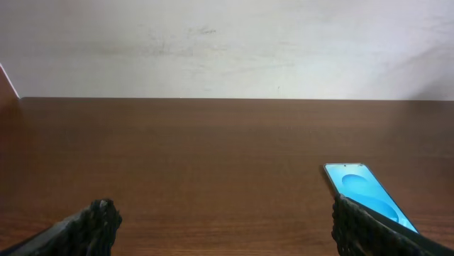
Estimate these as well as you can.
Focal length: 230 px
Prompt: The phone at (355,182), relative to the gripper: left side or right side?
(A) left
(B) right
Response: (B) right

Prompt: how far forward must the claw go to be level with the phone at (355,182)
(A) 11.5 cm
(B) 19.9 cm
Response: (B) 19.9 cm

